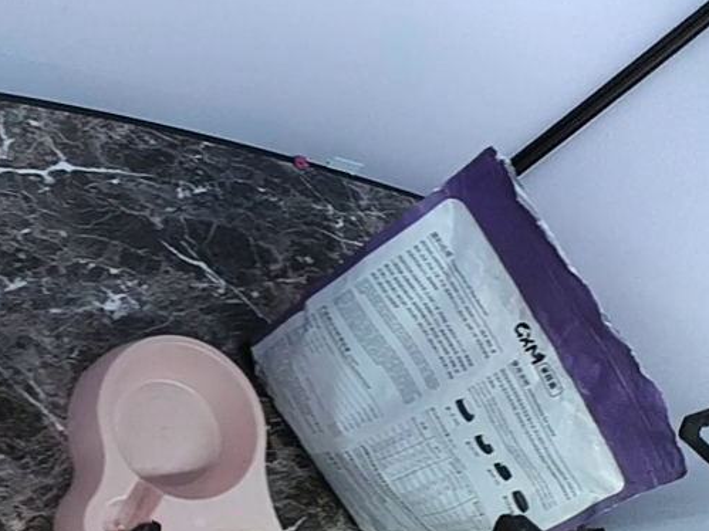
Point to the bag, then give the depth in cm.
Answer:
(476, 359), 31.6 cm

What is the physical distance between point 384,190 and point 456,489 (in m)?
0.58

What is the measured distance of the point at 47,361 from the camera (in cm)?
32.3

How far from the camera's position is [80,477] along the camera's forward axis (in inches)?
11.11

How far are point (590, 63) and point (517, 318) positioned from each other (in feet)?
2.25

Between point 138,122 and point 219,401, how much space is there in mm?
374

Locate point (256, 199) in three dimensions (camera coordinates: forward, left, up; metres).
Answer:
(0.597, 0.121, 0.083)

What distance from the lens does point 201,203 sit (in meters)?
0.53

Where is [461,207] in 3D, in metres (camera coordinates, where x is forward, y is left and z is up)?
(0.303, -0.067, 0.036)

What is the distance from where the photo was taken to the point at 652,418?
0.855 ft

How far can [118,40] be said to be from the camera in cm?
45.2

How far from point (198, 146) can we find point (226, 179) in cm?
5.7

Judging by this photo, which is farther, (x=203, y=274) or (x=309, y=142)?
(x=309, y=142)

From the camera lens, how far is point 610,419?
0.28 metres

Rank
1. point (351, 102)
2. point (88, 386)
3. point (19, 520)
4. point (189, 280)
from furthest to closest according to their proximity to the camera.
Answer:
point (351, 102) → point (189, 280) → point (88, 386) → point (19, 520)

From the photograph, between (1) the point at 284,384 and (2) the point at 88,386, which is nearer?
(2) the point at 88,386

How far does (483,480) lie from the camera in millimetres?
322

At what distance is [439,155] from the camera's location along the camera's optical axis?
87.1 cm

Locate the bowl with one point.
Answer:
(185, 487)
